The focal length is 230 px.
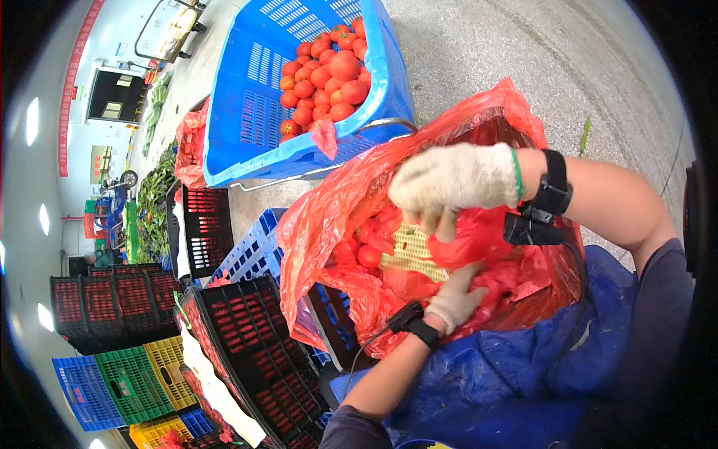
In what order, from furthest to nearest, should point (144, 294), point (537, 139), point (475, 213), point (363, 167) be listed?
1. point (144, 294)
2. point (475, 213)
3. point (363, 167)
4. point (537, 139)

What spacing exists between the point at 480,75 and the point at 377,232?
521 mm

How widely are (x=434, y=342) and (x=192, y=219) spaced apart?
104.1 centimetres

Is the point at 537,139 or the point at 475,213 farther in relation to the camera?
the point at 475,213

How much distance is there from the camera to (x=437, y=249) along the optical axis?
415 mm

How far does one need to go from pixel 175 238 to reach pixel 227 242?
1.202 ft

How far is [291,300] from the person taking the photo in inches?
16.35

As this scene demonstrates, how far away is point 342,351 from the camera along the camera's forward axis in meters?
0.425

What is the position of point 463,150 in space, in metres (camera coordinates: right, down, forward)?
(0.100, -0.062, 0.181)

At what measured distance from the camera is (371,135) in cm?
34.4

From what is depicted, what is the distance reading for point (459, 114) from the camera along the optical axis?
0.307m

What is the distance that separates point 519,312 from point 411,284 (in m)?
0.249

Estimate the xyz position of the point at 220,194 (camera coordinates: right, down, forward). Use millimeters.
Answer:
(-662, -127, 1025)

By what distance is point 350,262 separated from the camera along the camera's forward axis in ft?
1.826

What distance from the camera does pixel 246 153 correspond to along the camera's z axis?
1.824 ft

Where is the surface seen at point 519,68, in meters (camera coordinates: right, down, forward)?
(0.465, -0.421, 0.401)

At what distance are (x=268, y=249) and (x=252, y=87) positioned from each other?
50.6 cm

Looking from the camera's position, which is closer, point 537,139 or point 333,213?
point 537,139

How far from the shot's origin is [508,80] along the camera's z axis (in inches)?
8.67

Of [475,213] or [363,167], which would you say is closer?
[363,167]

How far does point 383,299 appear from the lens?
47.2 centimetres

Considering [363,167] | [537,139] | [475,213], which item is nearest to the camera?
[537,139]

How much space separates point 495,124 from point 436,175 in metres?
0.193
